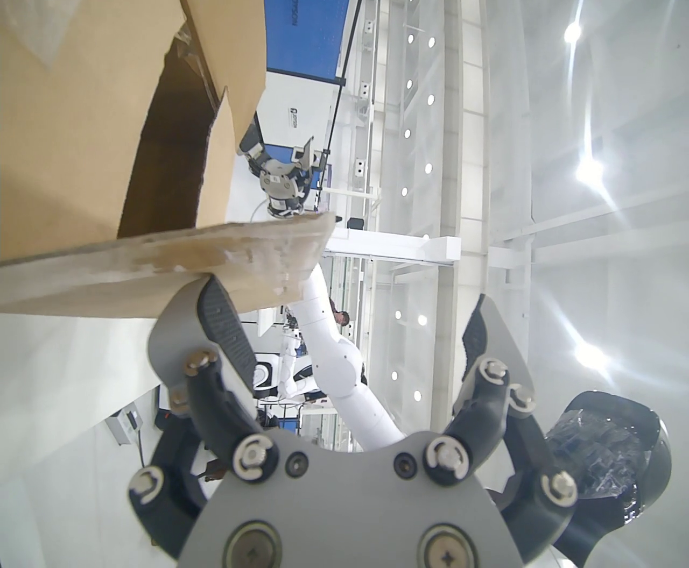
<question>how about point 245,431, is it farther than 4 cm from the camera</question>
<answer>yes</answer>
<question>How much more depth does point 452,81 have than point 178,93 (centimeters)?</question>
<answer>541.9 cm</answer>
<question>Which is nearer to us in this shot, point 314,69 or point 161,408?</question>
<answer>point 161,408</answer>
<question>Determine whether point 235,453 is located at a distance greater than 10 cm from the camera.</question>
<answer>no</answer>
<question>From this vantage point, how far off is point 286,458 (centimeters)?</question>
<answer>6.3 cm</answer>
